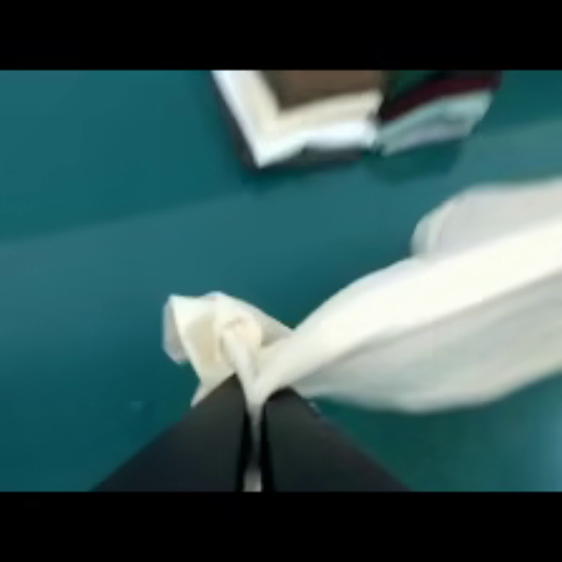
[request] depth of the spot at (214, 199)
[reply] About 26.2 inches
[request] Depth reading at the spot at (66, 212)?
[reply] About 25.5 inches
